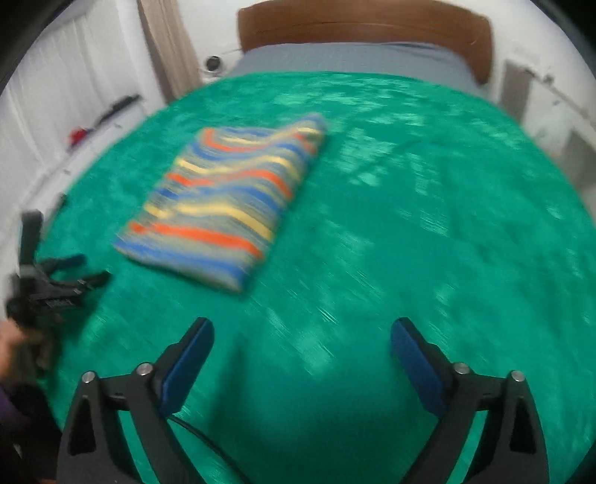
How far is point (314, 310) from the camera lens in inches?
6.58

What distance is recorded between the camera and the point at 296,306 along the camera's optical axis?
17.0cm

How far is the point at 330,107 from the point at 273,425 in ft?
1.775

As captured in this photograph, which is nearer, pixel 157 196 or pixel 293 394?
pixel 293 394

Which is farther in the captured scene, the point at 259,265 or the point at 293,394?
the point at 259,265

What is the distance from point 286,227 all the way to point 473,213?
8.39 inches

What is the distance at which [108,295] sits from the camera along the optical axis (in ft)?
0.635

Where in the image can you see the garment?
(227, 200)

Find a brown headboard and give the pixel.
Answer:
(365, 26)

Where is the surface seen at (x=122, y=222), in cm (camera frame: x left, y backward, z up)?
(28.5, -28.4, 5.6)

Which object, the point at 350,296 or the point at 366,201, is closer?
the point at 350,296

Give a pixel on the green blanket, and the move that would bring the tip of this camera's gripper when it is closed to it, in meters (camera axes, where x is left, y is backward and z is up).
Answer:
(428, 208), offset (-0.134, -0.086, 0.088)

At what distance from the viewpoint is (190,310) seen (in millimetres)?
175

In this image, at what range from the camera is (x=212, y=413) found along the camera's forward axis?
0.124 metres

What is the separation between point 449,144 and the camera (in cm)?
30.2

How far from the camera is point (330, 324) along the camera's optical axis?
0.160m

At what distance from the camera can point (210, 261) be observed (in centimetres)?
18.1

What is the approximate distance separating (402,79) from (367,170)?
711 mm

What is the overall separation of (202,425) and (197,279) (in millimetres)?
122

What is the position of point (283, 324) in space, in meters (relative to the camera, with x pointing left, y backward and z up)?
(0.013, -0.162, -0.049)
